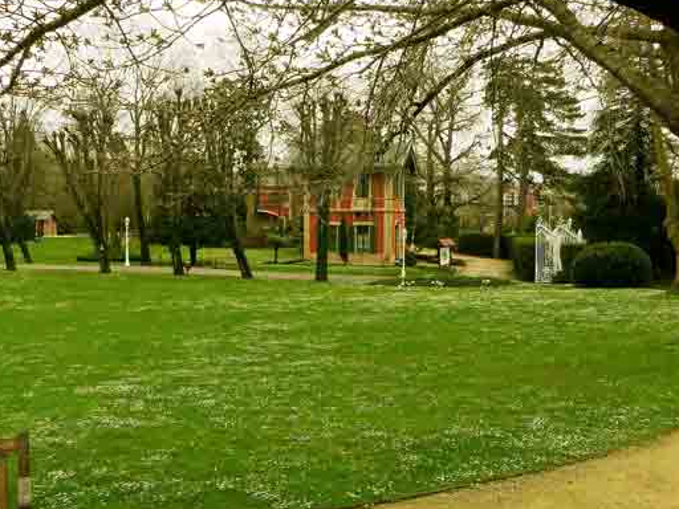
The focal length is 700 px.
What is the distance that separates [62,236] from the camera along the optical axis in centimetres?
7597

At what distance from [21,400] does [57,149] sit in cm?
2931

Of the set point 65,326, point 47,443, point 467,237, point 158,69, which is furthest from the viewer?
point 467,237

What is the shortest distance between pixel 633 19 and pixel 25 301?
64.1 feet

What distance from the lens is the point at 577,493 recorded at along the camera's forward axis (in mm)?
6330

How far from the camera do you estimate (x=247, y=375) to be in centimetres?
1159

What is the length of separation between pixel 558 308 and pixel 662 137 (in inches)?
270

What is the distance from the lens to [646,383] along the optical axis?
10.5 m

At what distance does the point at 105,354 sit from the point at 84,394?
3.43 m

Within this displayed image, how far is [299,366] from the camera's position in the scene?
40.7 ft

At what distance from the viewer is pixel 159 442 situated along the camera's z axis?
309 inches

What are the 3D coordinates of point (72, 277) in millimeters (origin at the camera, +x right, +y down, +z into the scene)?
(-12074, 1050, 31647)

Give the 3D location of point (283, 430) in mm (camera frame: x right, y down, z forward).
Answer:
(-669, 2082, 8333)

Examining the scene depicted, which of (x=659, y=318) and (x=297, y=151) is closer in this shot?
(x=659, y=318)

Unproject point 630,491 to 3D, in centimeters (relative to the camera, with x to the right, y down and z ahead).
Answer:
(262, 213, 638)

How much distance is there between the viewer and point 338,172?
29.4 feet

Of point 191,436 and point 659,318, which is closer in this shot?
point 191,436

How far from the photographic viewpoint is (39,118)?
38580mm

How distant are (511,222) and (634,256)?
3412 cm

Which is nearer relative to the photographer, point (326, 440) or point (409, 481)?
point (409, 481)

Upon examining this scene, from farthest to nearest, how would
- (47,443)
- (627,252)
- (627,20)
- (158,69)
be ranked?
(627,252) → (627,20) → (47,443) → (158,69)

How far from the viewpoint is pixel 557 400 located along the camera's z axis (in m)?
9.55

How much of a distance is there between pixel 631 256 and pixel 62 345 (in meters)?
23.2
